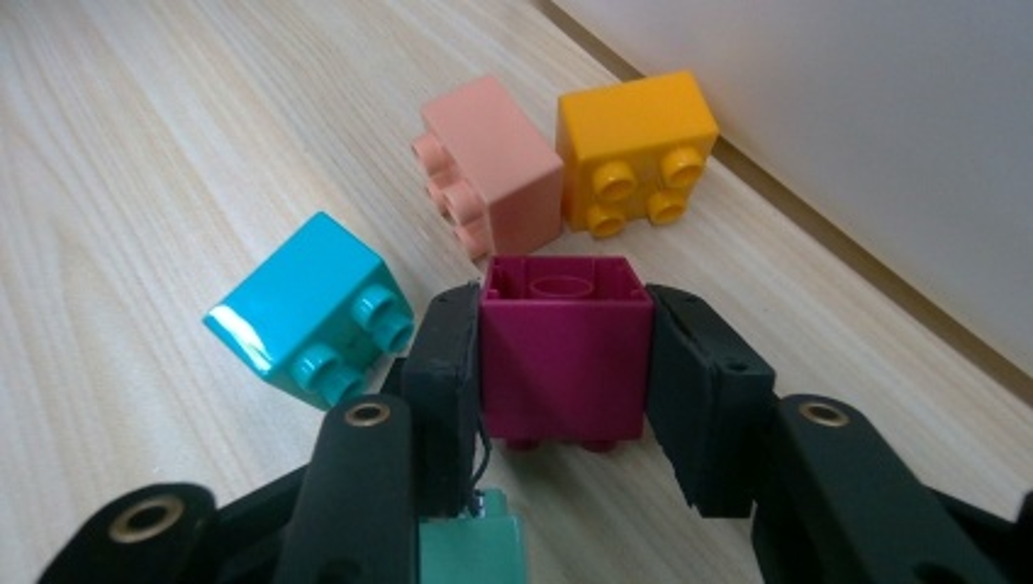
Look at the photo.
If someone looked at this image through the back of the sheet, on which side of the cyan brick located at <308, 302> would they see the orange brick located at <634, 147>, left or right? -> left
Pulled directly away from the camera, would the pink brick located at <488, 164> lead the way ahead of the green brick located at <473, 548>? -> yes
Which way does the cyan brick located at <308, 302> travel if it's shoved inward, toward the photo's middle, right or left? -> right
Scrolling through this picture from its lower end, which of the green brick located at <473, 548> or the pink brick located at <488, 164> do you come across first? -> the green brick
Would pushing the orange brick located at <634, 147> toward the green brick located at <473, 548> send it rightward in this image? -> no
In a Cartesian frame with y pointing up over the image, would subtracting the y of the orange brick located at <634, 147> from the y of the magenta brick located at <561, 349> give a negative or positive number? -> negative
